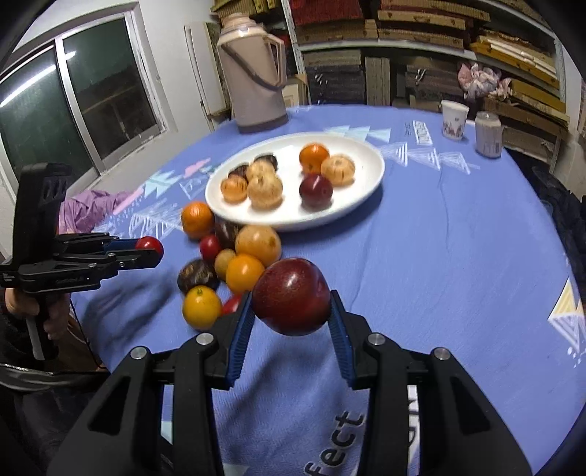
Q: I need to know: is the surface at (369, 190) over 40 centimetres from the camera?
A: no
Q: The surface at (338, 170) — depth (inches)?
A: Somewhere near 10.8 inches.
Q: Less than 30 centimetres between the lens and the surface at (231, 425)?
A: yes
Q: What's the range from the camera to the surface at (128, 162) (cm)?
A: That's 107.4 centimetres.
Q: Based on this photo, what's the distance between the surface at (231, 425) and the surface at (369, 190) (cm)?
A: Close to 25.3 centimetres.
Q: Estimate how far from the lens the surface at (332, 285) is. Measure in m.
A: It's 0.199 metres away.
